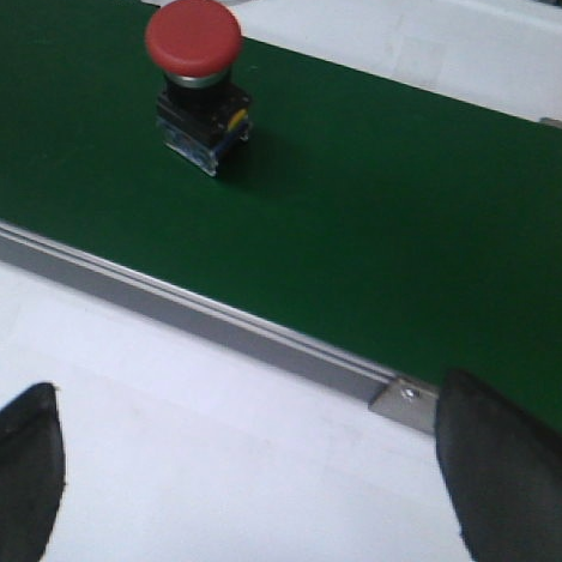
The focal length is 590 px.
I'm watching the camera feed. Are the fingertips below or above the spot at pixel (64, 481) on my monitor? In the 2D image, the fingertips are above the spot at pixel (64, 481).
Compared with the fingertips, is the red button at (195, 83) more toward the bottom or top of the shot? The red button at (195, 83) is nearer the top of the shot than the fingertips.
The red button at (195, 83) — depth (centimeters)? I'd say 22.9 centimeters.
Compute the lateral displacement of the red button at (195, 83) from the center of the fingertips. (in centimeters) Close to 2.3 centimeters to the left.
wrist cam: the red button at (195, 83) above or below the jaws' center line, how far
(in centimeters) Target offset 5.5 centimeters up.
